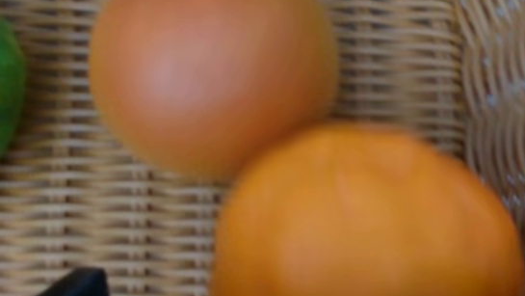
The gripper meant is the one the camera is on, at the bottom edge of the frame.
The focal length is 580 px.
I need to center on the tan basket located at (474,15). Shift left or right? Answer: right
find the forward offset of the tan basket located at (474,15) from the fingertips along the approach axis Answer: 86 millimeters or so.
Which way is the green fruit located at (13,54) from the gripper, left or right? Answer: Pretty sure it's left.
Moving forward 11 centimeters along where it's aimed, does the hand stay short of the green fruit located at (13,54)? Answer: No.
